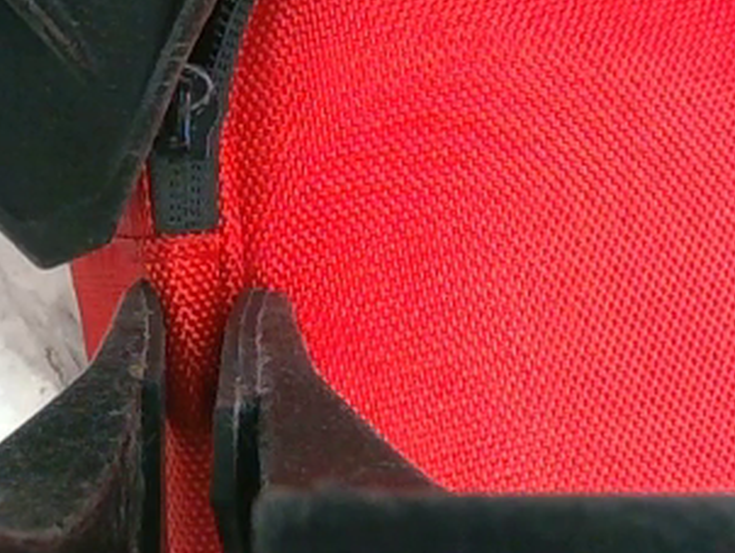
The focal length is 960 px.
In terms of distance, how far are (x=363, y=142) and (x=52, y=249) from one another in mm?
50

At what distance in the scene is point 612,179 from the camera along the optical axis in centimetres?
17.6

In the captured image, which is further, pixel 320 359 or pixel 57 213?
pixel 320 359

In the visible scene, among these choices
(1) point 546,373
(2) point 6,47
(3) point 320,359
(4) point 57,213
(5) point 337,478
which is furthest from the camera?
(1) point 546,373

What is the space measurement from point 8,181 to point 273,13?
0.153 feet

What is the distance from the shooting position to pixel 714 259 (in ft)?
0.623

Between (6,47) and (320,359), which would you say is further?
(320,359)

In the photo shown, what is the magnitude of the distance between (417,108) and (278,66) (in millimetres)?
25

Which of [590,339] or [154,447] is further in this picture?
[590,339]

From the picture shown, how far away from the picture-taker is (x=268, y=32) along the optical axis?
14.1 cm

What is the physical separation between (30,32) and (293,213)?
0.052 m

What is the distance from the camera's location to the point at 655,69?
0.179 metres

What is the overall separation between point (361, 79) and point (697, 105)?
0.072 meters

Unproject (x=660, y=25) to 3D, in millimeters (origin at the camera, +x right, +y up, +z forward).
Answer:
(53, 46, 179)

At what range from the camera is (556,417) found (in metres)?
0.174

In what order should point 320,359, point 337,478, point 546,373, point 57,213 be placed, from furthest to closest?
1. point 546,373
2. point 320,359
3. point 57,213
4. point 337,478

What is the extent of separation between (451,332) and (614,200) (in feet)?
0.133

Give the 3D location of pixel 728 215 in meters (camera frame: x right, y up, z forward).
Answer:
(0.068, 0.012, 0.191)

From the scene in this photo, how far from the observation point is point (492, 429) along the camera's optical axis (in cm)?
16.7

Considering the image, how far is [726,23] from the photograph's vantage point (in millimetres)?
188

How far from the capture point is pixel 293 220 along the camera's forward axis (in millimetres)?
147

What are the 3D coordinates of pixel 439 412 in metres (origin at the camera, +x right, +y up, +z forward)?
(0.011, -0.022, 0.162)

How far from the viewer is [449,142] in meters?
0.158
